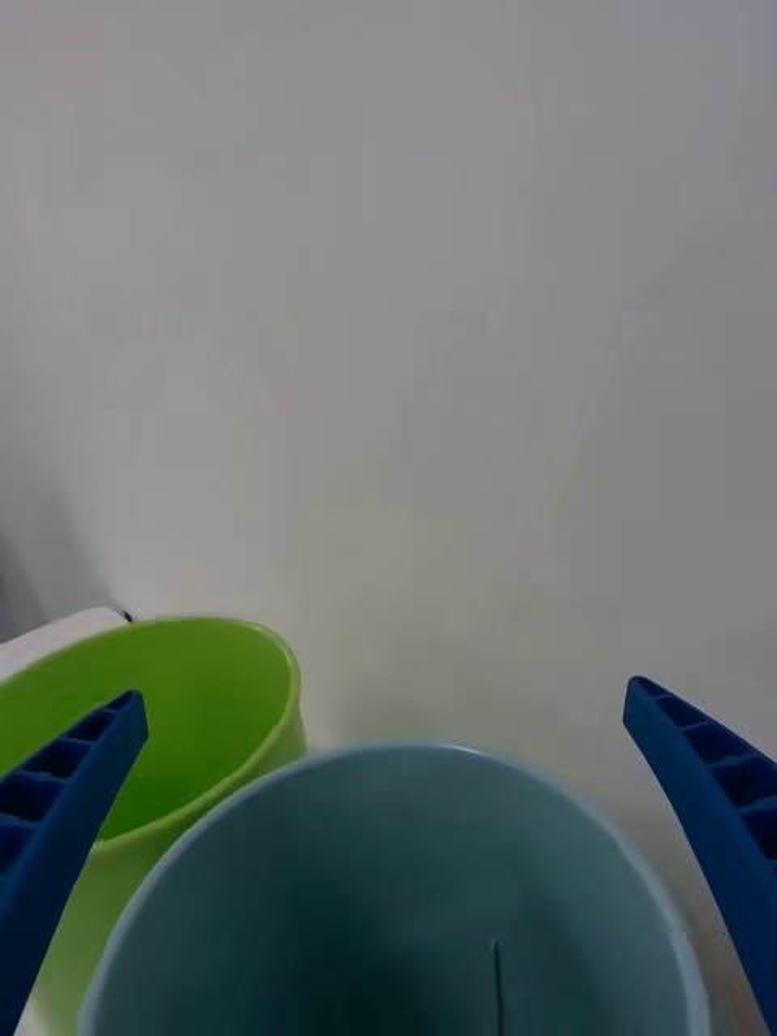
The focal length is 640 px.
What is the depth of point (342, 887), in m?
0.262
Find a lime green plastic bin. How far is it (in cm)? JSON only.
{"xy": [214, 709], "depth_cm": 37.5}
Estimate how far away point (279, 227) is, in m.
0.347
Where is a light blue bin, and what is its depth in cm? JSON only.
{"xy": [392, 891], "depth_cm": 26.7}
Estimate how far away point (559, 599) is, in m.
0.300
